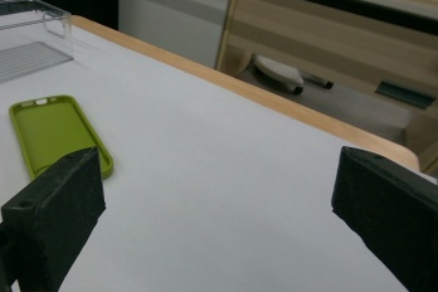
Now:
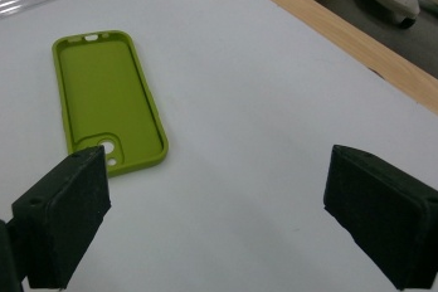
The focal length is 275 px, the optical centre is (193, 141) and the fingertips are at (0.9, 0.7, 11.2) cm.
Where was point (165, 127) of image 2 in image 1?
[110, 152]
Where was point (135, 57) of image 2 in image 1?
[79, 111]
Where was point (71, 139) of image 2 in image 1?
[31, 168]
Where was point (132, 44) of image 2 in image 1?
[77, 103]
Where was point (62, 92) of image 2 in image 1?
[20, 137]
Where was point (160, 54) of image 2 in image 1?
[99, 108]
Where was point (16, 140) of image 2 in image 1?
out of view
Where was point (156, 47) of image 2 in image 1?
[96, 104]
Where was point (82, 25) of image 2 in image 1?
[32, 96]
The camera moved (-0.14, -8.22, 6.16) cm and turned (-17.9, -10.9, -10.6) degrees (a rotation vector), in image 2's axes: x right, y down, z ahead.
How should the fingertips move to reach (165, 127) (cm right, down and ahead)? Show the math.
In image 1: (110, 152)
Lens distortion: small
With the camera's turn undone = (110, 152) rotated by (17.9, 10.9, 10.6) degrees = (170, 55)
Disparity in y = 55 - 127 = -72 px
Pixels from centre = 55 - 141 = -86 px
Depth = (focal length · move down - pixels from centre · move ahead) / disparity = (275 · (-8.22) - (-86) · 6.16) / (-72) = (-2260.5 - (-529.76)) / (-72) = -1730.74 / (-72) = 24.0 cm
Right of the camera = (x - centre x) · depth / focal length = (165 - 193) · 24.0 / 275 = -2.4 cm
Down from the camera = (y - centre y) · depth / focal length = (127 - 141) · 24.0 / 275 = -1.2 cm
From the fingertips = (right, down, depth) - fingertips = (-2.4, -1.2, 24.0) - (0.9, 0.7, 11.2) = (-3.3, -1.9, 12.8) cm
Is that point where the fingertips would close? no
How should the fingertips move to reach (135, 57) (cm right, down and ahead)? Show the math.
In image 1: (79, 111)
Lens distortion: small
With the camera's turn undone = (79, 111) rotated by (17.9, 10.9, 10.6) degrees = (144, 5)
Disparity in y = 5 - 57 = -52 px
Pixels from centre = 5 - 141 = -136 px
Depth = (focal length · move down - pixels from centre · move ahead) / disparity = (275 · (-8.22) - (-136) · 6.16) / (-52) = (-2260.5 - (-837.76)) / (-52) = -1422.74 / (-52) = 27.4 cm
Right of the camera ≈ -5.8 cm
Down from the camera ≈ -8.5 cm
From the fingertips = (right, down, depth) - fingertips = (-5.8, -8.5, 27.4) - (0.9, 0.7, 11.2) = (-6.7, -9.2, 16.2) cm
Is that point where the fingertips would close? no
